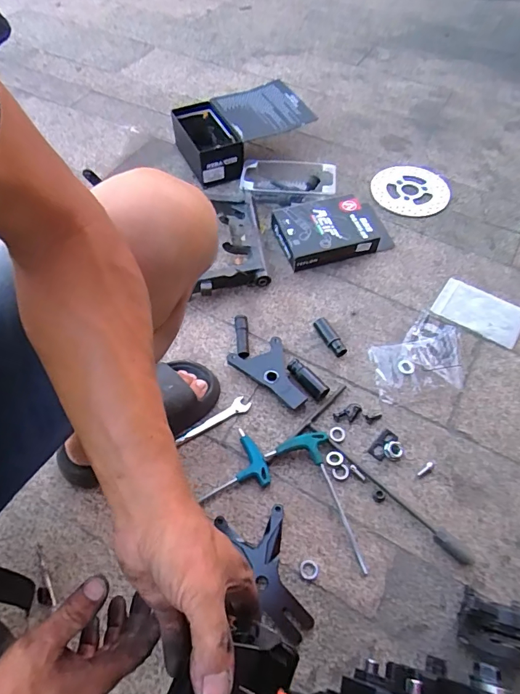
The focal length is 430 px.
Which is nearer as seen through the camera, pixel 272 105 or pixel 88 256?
pixel 88 256

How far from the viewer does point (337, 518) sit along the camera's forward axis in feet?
2.00

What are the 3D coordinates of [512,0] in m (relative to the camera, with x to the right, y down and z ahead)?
(0.913, -1.255, 1.574)

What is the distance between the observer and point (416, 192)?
0.98 meters

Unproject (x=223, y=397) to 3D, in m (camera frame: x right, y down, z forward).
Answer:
(-0.059, 0.082, 0.711)

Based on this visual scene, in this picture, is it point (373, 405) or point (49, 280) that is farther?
point (373, 405)

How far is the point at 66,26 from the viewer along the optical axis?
130.7cm

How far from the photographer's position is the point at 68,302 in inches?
11.11

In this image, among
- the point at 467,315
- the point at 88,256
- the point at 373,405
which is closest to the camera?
the point at 88,256

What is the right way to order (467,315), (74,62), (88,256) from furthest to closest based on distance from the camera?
(74,62)
(467,315)
(88,256)

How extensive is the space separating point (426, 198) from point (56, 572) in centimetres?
97.7

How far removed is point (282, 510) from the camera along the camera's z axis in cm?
61.7

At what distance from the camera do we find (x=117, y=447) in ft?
0.92

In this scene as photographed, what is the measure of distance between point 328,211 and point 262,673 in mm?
795

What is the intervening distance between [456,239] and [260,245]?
0.41 metres

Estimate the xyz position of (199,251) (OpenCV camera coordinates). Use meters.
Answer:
(-0.052, -0.082, 0.371)

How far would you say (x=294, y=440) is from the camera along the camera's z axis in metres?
0.65

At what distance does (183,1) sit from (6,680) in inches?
69.61

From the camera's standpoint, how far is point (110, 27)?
1331mm

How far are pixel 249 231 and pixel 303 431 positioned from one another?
0.43 meters

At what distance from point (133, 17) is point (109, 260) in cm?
147.5

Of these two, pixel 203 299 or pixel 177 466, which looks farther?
pixel 203 299

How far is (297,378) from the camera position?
71.7cm
